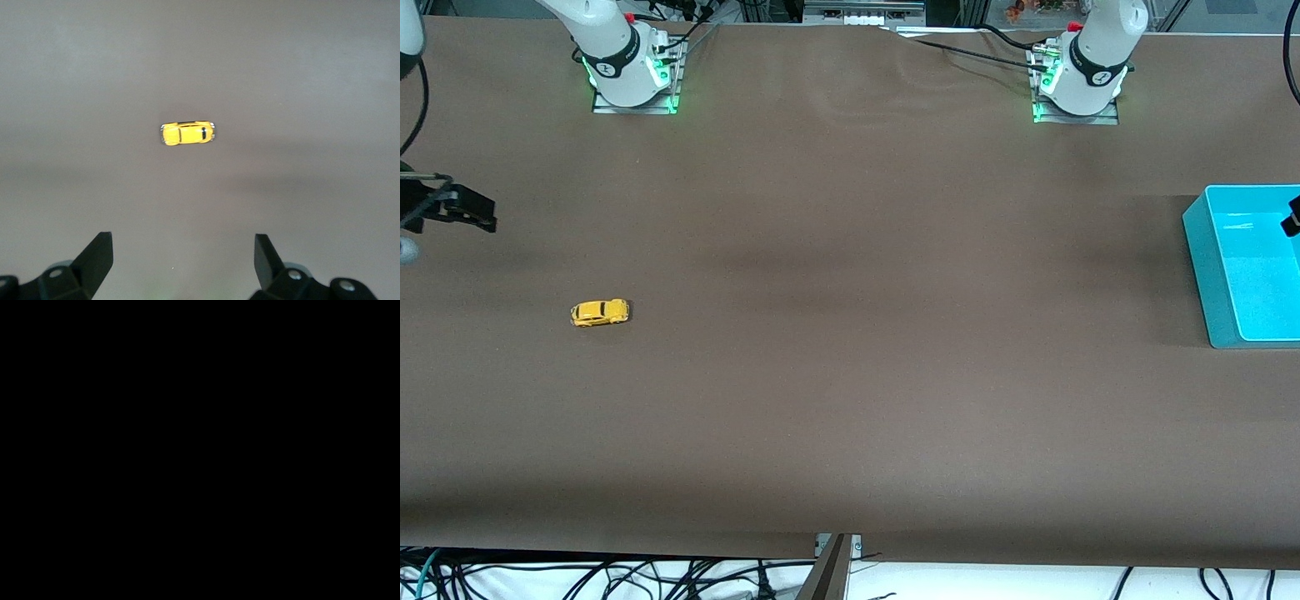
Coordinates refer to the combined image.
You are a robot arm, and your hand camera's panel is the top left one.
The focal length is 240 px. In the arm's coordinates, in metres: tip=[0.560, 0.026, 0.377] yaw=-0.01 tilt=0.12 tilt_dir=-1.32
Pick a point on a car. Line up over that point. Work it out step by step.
Car: at (188, 134)
Spot straight below the gripper: (189, 141)
Offset right in the picture ≈ -0.003 m
Offset up in the picture ≈ 0.016 m
Picture right, in the arm's axes = (cos(yaw), sin(yaw)) = (cos(-0.01), sin(-0.01)) = (1.000, -0.010)
Picture up, in the arm's axes = (-sin(yaw), cos(yaw)) = (0.010, 1.000)
Move = offset right * picture right + offset up * picture up = -0.003 * (1.000, -0.010) + 0.016 * (0.010, 1.000) = (-0.003, 0.016) m
Target = tip + move = (0.560, 0.026) + (-0.003, 0.016) = (0.557, 0.042) m
Length of the move = sqrt((-0.003)^2 + 0.016^2) = 0.016 m
Lined up before the move (within 0.02 m)? 0.016 < 0.02, so yes
